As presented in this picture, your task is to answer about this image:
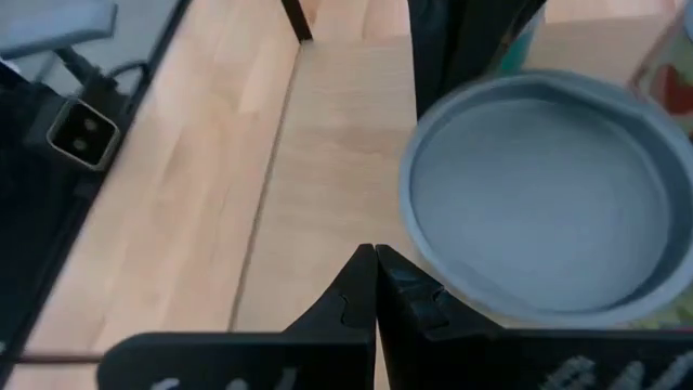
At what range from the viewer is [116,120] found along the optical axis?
0.29m

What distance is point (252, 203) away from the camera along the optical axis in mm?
242

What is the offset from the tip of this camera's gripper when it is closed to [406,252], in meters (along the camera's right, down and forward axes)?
(0.019, 0.008, 0.058)

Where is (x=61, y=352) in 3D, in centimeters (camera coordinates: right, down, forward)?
(-18.7, 10.3, 22.8)

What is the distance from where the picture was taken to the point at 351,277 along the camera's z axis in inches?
3.16

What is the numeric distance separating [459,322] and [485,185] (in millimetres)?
46

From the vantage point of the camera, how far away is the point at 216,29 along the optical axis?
33.3 cm

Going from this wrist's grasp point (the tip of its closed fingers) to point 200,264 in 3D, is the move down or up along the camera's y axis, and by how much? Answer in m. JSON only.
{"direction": "down", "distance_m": 0.027}

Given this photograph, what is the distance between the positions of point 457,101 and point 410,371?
0.238 ft

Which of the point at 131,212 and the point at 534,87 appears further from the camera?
the point at 131,212

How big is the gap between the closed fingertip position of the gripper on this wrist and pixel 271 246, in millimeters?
91

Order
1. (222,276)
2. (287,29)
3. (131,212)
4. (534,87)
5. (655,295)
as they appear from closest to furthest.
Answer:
(655,295) < (534,87) < (222,276) < (131,212) < (287,29)

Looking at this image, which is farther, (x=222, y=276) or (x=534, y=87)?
(x=222, y=276)

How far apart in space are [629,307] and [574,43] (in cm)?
17.7

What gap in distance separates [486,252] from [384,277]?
0.03 m

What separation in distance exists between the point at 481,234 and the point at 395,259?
0.90 inches

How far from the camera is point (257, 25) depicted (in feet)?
1.06

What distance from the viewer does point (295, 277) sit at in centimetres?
17.5

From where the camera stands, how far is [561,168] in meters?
0.09

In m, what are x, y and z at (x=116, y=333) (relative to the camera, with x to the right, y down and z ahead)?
(-0.149, 0.088, 0.225)

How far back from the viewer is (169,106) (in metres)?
0.30

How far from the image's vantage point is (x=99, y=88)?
0.29 metres

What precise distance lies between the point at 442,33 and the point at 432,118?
2.8 cm

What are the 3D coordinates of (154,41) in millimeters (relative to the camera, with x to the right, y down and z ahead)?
(-190, -155, 345)

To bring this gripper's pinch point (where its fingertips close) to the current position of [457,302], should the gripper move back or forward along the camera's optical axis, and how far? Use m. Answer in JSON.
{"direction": "back", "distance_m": 0.041}

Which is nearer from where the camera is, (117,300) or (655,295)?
(655,295)

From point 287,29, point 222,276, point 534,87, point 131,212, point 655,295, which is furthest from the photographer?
point 287,29
